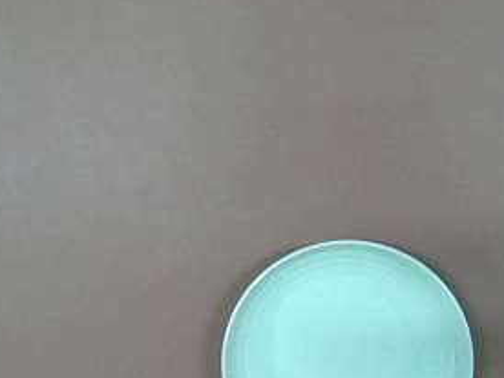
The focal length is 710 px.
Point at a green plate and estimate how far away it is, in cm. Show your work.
Pixel: (347, 362)
Edge pixels: (223, 363), (473, 363)
Size in pixels = 473 − 223 = 250 px
Physical size ≈ 19.8 cm
Distance from the camera = focal length × physical size ÷ size in pixels = 710 × 19.8 ÷ 250 = 56.2 cm
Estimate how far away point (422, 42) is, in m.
0.562
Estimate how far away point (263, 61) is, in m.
0.566
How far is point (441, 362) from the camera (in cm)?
57.7
